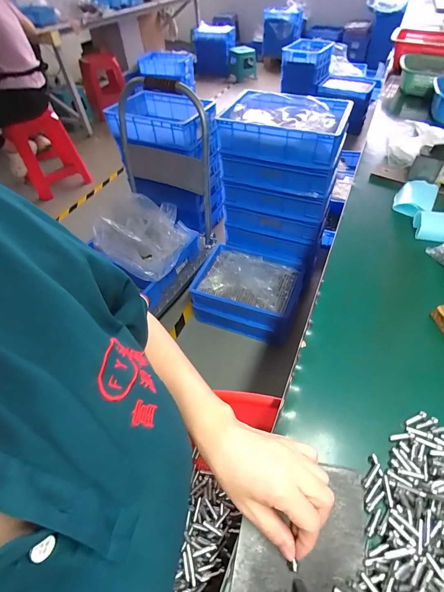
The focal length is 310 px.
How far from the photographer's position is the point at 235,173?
1.11m

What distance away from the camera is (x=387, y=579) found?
251 mm

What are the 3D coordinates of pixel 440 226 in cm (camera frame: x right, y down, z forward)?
(38.8, -12.3, 51.5)

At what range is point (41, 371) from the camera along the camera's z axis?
191 mm

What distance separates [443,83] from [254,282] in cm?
85.5

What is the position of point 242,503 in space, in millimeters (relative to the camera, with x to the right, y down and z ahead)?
(19, 182, 273)

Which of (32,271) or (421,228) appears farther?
(421,228)

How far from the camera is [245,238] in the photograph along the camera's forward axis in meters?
1.30

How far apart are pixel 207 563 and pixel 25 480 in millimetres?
297

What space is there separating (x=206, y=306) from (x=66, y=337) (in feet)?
3.51

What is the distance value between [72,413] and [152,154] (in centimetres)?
128.3

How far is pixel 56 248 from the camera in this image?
0.22 meters

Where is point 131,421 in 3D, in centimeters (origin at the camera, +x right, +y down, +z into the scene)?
(-6.2, 8.6, 22.0)

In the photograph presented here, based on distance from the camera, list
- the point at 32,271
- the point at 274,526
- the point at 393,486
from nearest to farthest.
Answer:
1. the point at 32,271
2. the point at 274,526
3. the point at 393,486

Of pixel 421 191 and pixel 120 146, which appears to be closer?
pixel 421 191

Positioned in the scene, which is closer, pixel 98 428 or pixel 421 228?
pixel 98 428

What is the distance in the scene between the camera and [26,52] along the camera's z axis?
158.3 cm

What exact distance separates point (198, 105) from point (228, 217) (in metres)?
0.41

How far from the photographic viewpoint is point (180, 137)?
125.2 centimetres

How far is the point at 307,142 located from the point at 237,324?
70.5 centimetres

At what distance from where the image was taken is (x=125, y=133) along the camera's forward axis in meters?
1.31

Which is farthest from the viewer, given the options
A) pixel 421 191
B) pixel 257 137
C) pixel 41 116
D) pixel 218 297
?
pixel 41 116

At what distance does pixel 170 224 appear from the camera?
49.25 inches
